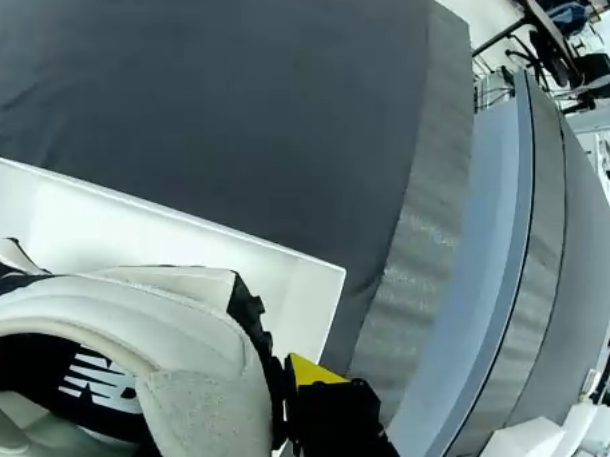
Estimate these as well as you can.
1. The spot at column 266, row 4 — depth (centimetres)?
35.0 cm
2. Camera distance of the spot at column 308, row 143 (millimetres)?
353 mm
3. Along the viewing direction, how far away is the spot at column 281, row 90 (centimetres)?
34.8 cm
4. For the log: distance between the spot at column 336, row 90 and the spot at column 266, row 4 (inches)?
7.7 in
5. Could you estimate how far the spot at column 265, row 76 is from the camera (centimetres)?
34.3 cm
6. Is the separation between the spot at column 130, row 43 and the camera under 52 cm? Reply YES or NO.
YES
